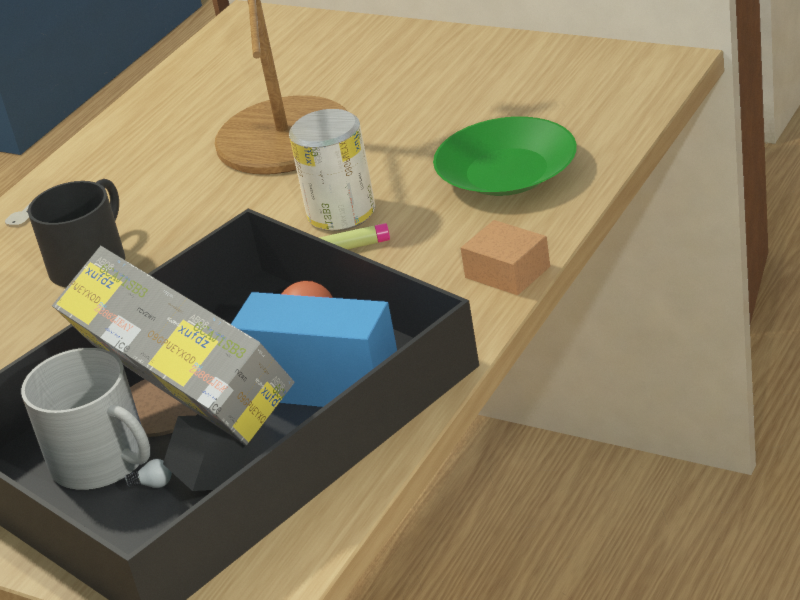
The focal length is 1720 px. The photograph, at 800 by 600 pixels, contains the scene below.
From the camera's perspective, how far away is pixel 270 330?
152.8 cm

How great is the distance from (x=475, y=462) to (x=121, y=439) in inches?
41.17

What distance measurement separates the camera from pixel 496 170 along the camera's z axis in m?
1.851

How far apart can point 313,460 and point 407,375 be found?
12.0 cm

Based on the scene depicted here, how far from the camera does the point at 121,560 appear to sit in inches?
52.61

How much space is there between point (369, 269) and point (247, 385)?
236 millimetres

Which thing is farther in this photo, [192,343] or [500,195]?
[500,195]

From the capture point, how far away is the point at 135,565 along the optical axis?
52.56 inches

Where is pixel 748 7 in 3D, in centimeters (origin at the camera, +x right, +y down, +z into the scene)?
(49.4, -41.5, 243.6)

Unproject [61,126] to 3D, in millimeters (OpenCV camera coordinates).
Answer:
(-695, -356, 3528)

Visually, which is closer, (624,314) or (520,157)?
(520,157)

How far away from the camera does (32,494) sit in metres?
1.411

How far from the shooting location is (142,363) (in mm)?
1452

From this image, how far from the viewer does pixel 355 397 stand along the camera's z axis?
1.466m

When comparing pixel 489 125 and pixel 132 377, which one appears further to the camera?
pixel 489 125

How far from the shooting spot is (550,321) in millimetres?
2384

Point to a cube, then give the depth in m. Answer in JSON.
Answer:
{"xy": [203, 453], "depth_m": 1.447}

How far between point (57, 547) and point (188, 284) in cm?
35.6
